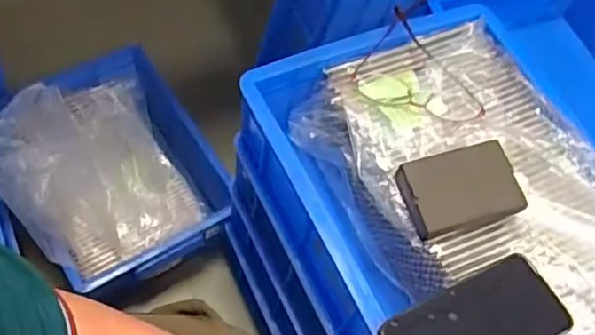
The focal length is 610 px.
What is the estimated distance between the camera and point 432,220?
55.0 centimetres

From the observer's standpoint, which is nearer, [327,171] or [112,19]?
[327,171]

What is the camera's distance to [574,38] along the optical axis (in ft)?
3.06

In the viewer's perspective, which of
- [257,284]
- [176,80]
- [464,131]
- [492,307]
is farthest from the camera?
[176,80]

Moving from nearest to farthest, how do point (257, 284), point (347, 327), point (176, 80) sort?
point (347, 327) < point (257, 284) < point (176, 80)

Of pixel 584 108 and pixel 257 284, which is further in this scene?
pixel 584 108

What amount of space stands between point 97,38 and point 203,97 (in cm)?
27.3

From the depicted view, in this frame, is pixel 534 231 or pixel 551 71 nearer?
pixel 534 231

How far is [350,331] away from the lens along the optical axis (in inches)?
22.05

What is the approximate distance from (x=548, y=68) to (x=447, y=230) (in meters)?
0.52

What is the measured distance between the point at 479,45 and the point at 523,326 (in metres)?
0.31

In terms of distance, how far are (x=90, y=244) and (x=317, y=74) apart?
15.11 inches

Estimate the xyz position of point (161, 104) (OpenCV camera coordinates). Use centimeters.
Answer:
(-21.3, -9.8, 94.5)

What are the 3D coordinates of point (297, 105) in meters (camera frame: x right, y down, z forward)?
(-0.001, -0.066, 0.654)

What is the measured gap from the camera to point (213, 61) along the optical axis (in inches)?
53.42

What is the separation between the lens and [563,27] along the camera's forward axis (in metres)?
0.94

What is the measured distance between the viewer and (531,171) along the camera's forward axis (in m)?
0.61

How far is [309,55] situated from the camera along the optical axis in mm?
629

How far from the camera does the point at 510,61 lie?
0.66m

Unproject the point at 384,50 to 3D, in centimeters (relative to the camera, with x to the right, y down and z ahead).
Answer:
(9.1, -12.3, 65.7)

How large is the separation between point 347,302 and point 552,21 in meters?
0.61

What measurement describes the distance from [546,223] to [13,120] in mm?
571

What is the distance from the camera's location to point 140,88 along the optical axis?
934 mm
